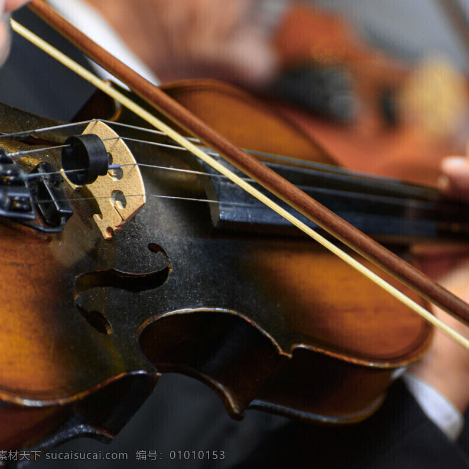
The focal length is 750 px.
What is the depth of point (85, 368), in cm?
23.4
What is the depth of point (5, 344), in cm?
22.5
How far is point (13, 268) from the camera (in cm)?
23.6
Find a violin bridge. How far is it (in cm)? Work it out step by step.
Location: (115, 183)
Edge pixels: (111, 128), (118, 230)
Span in pixels = √((118 - 111)² + (230 - 128)²) = 102 px
True span ≈ 3.5 cm
Depth = focal length · true span / span in pixels = 750 · 3.5 / 102 = 25.7 cm
